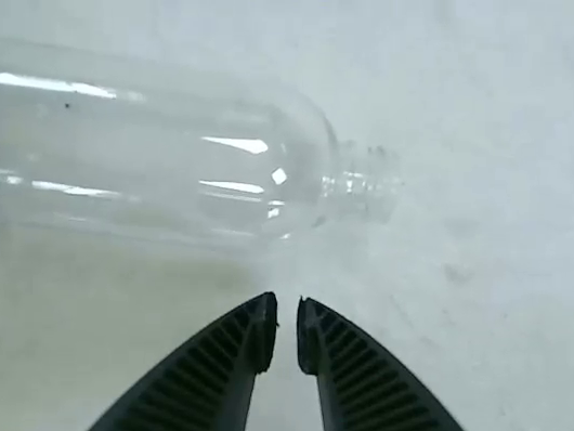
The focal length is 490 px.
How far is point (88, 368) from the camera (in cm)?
16.0
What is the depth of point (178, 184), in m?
0.144
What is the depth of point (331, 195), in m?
0.147
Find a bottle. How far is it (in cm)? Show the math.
Location: (125, 148)
Opposite edges: (161, 241), (181, 69)
Size in pixels = √((181 - 161)² + (241 - 69)²) = 173 px
True size ≈ 5.0 cm
Distance = focal length × true size / size in pixels = 490 × 5.0 / 173 = 14.2 cm
